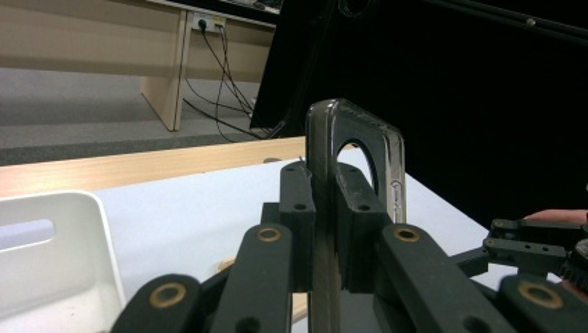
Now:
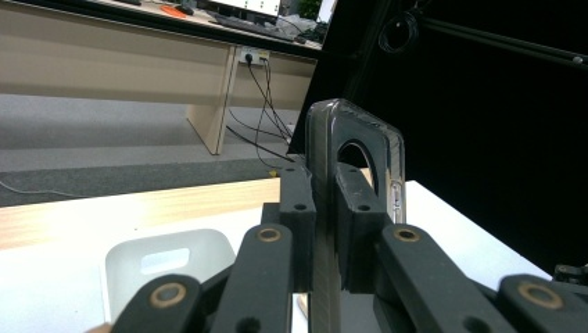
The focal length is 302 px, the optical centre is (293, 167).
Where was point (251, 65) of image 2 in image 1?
[206, 33]
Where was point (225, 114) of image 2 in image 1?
[181, 87]
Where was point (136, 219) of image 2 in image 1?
[28, 193]
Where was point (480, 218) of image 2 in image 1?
[438, 185]
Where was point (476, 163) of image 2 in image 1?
[434, 130]
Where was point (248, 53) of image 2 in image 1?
[202, 19]
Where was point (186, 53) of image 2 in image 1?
[130, 17]
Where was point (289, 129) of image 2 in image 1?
[250, 102]
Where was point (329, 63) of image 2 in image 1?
[287, 30]
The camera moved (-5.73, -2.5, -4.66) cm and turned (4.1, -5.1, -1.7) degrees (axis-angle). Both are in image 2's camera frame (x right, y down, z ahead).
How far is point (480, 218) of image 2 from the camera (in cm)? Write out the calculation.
Same point in image 1: (438, 185)
Lens distortion: small
Without the rotation = (438, 185) rotated by (-4.1, 5.1, 1.7) degrees = (473, 213)
Shift in x = 473 − 480 = -7 px, too small to triangulate
Estimated depth ≈ 111.6 cm
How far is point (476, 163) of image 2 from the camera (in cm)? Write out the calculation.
Same point in image 1: (434, 130)
Lens distortion: small
Without the rotation = (434, 130) rotated by (-4.1, 5.1, 1.7) degrees = (468, 155)
Shift in x = 468 − 476 = -8 px, too small to triangulate
Estimated depth ≈ 111.8 cm
